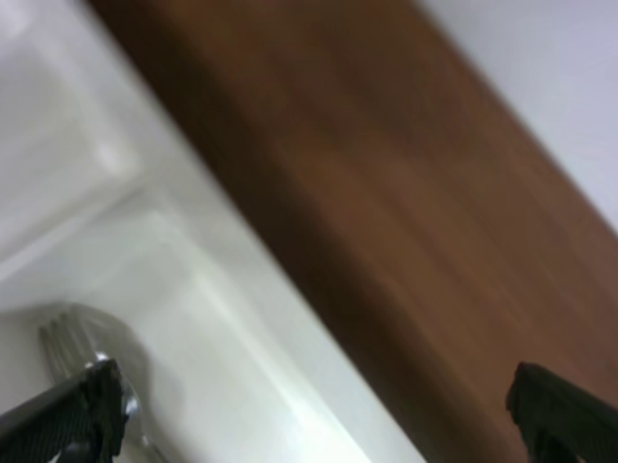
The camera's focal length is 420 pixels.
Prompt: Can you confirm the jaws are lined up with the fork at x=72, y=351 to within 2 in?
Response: no

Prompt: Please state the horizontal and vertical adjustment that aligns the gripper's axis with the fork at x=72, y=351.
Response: 11.5 cm to the left, then 6.1 cm down

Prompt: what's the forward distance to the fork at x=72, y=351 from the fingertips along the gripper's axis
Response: 8.0 cm

